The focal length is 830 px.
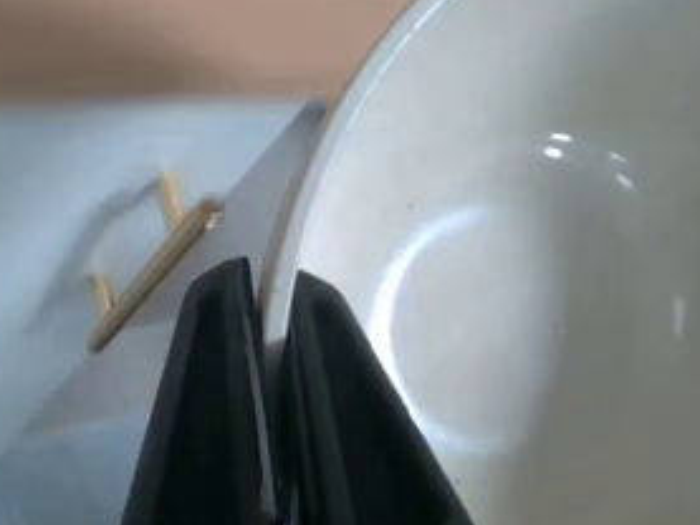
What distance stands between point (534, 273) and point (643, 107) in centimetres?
3.6

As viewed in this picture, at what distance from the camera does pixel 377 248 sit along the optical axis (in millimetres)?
155

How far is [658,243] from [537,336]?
0.030m

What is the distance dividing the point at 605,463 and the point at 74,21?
144mm

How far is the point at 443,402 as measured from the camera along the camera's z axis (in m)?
0.168

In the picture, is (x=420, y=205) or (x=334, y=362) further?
(x=420, y=205)

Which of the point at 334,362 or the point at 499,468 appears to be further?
the point at 499,468

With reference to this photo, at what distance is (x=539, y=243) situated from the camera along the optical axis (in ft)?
0.574

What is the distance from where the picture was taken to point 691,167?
0.176 meters

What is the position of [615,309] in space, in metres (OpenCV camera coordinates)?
(0.053, 0.010, 0.180)

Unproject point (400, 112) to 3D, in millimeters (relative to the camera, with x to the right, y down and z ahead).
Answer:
(7, -24, 139)

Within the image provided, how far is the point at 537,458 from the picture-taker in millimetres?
175

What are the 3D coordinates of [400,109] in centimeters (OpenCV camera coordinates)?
(0.7, -2.4, 13.8)

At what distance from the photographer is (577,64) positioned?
0.521ft

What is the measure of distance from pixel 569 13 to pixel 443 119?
26mm

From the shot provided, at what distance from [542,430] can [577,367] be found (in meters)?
0.015

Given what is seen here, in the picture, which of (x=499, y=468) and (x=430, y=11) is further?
(x=499, y=468)

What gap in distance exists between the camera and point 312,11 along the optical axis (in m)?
0.220

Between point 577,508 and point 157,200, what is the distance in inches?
7.91

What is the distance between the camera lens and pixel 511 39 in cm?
14.6

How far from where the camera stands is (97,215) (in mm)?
304
